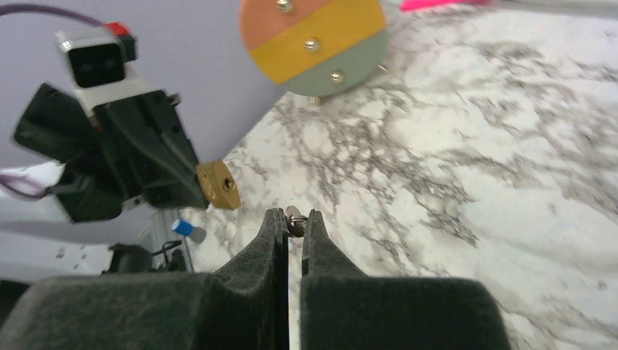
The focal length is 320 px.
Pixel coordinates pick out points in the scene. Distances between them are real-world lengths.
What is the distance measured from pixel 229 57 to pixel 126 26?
206 mm

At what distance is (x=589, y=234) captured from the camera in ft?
0.970

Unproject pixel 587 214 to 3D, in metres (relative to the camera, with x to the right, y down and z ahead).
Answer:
(0.270, 0.037, 0.304)

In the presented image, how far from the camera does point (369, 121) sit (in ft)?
1.782

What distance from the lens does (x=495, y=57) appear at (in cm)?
46.0

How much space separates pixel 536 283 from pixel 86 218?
0.493 metres

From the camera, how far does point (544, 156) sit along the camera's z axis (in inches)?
13.91

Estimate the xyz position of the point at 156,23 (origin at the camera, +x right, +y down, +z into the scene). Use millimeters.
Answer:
(-307, -304, 623)

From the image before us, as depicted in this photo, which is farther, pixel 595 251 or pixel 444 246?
pixel 444 246

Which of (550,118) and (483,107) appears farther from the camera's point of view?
(483,107)

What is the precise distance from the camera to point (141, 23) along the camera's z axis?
61.2cm

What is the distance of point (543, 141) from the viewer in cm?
36.2

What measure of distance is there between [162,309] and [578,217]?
15.43 inches

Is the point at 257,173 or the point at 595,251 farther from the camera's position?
the point at 257,173

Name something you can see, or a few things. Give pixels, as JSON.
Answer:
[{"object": "small key", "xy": [295, 221]}]

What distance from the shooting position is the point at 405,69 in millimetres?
557

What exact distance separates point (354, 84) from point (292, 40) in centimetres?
16.0

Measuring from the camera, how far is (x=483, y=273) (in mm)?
330
